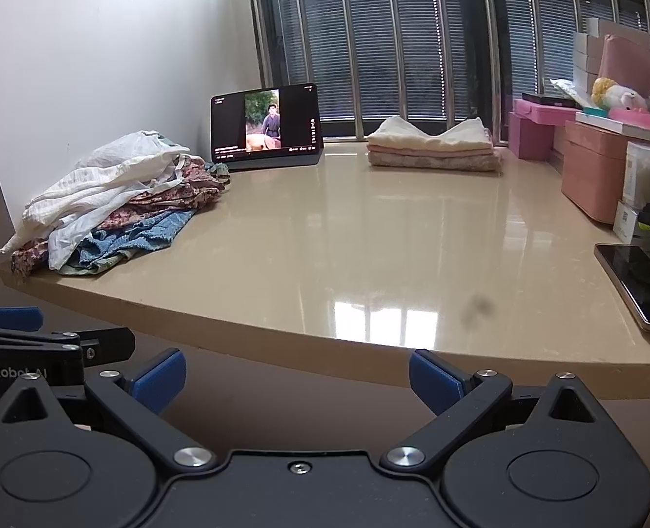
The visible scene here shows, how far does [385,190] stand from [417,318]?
0.333m

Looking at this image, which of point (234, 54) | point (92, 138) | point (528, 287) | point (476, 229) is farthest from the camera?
point (234, 54)

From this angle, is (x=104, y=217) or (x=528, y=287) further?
(x=104, y=217)

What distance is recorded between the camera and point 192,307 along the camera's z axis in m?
0.321

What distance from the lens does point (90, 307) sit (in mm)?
364

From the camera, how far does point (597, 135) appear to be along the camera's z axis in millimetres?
367

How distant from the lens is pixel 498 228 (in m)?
0.419

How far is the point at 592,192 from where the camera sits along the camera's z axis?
40.4 cm

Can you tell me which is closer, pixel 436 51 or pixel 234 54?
pixel 436 51

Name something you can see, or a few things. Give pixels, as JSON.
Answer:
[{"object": "phone", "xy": [646, 287]}]

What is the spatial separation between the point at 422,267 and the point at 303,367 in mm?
155

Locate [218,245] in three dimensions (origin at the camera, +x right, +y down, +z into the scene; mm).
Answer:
(-132, -23, 439)

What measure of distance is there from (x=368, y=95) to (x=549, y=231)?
0.708 meters

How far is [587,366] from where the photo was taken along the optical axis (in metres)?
0.210

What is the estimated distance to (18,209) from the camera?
0.438 m

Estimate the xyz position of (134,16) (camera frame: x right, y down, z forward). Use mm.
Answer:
(-419, -565, 595)

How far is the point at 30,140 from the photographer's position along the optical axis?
440mm

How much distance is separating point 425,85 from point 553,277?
77.2 centimetres
